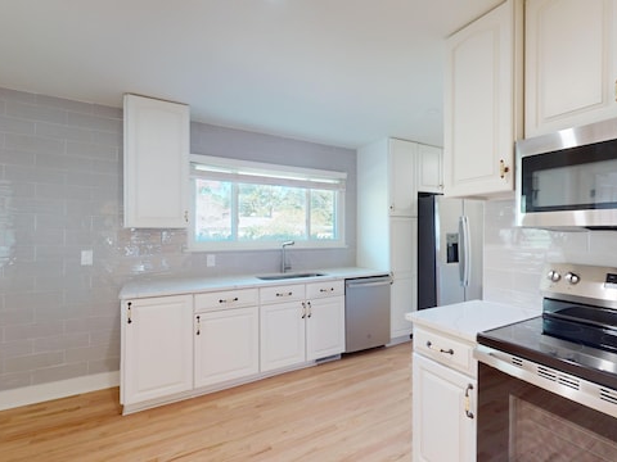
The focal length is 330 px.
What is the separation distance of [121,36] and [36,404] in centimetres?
279

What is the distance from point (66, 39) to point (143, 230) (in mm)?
1582

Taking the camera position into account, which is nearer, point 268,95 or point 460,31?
point 460,31

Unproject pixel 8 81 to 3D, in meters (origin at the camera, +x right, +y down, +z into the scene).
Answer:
(-2.21, -1.11, 2.55)

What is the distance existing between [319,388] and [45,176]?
9.39 ft

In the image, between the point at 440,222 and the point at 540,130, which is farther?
the point at 440,222

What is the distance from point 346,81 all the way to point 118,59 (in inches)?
59.5

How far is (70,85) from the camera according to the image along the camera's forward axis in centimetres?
257

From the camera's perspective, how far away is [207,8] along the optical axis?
1661 mm

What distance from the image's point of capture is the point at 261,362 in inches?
116

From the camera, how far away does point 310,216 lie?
396cm

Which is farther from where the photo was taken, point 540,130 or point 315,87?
point 315,87

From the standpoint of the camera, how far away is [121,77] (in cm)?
243

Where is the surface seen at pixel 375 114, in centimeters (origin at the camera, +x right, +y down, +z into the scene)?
(64, -109, 305)

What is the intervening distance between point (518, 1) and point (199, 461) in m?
2.97

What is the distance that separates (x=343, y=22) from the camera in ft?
5.70

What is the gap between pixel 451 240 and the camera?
3.61 metres

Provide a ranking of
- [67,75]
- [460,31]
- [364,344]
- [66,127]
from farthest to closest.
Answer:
[364,344], [66,127], [67,75], [460,31]

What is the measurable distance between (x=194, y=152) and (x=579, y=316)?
10.6 ft

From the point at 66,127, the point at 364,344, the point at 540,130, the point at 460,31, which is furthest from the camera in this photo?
the point at 364,344

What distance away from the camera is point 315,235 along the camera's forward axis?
400 centimetres

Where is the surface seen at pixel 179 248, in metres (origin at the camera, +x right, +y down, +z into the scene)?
(-1.23, 0.17, 3.23)

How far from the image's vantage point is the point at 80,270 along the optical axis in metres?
2.88
